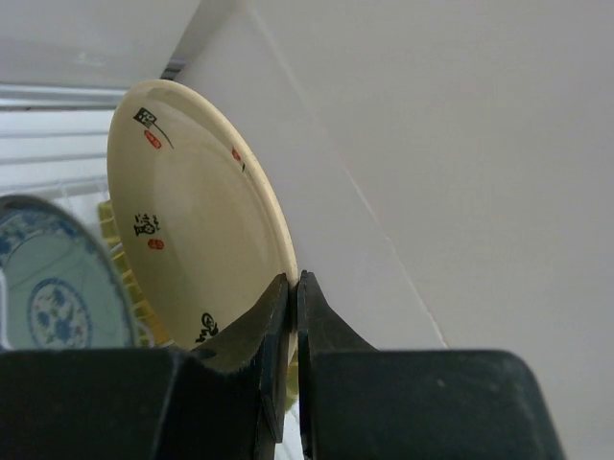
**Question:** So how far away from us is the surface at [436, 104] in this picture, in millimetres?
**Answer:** 318

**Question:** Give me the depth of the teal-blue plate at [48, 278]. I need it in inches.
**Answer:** 8.5

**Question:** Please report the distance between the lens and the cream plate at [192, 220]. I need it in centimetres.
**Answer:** 19.6

